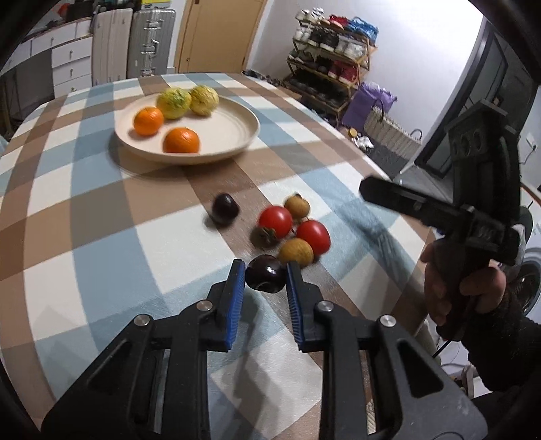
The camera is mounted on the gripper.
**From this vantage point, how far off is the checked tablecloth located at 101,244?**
Estimated at 15.0 centimeters.

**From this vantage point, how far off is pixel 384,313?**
Estimated at 18.9 centimeters.

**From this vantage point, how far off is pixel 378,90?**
Estimated at 123.7 centimeters.

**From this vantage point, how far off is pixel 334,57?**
Estimated at 142.1 centimeters.

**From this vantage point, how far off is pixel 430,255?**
Estimated at 18.4 centimeters.

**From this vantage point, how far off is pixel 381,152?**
Estimated at 113.0 centimeters.

